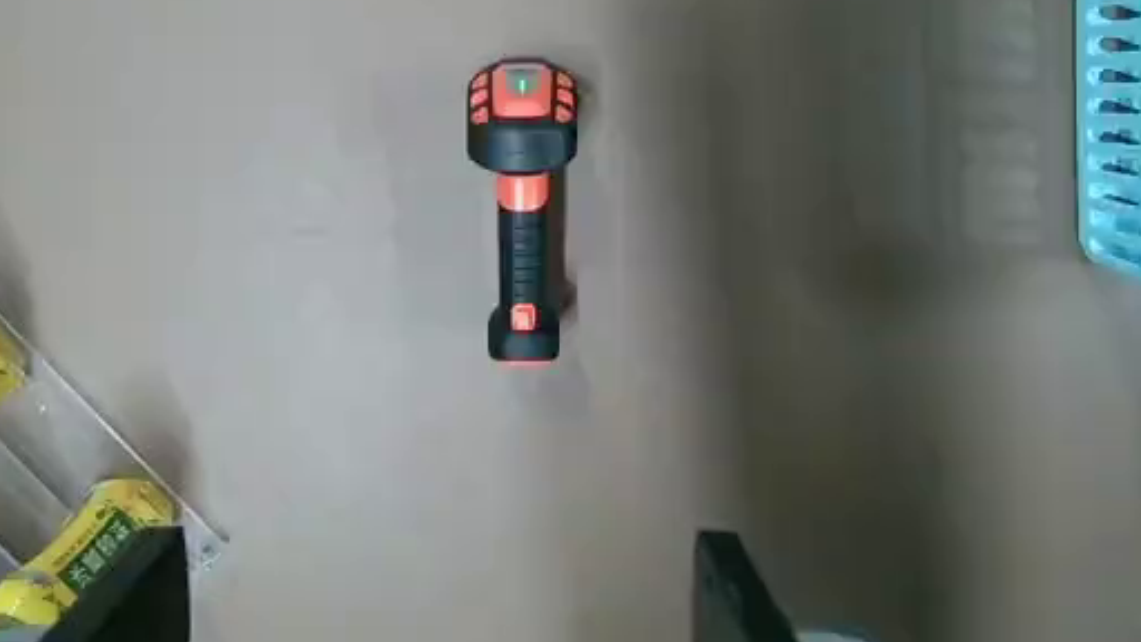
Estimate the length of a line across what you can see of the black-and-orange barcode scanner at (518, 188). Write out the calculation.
True size: about 19.2 cm
Edge pixels: (511, 359), (524, 59)
Size in the image = sqrt((524 - 511)^2 + (359 - 59)^2) = 300 px
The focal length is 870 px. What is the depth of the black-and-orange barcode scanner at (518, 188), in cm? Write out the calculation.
Depth = focal length * true size / size in the image = 870 * 19.2 / 300 = 55.7 cm
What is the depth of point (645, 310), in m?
0.63
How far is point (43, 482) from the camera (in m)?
0.66
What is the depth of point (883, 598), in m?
0.67
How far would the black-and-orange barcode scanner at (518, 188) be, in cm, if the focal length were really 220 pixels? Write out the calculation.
Depth = focal length * true size / size in the image = 220 * 19.2 / 300 = 14.1 cm
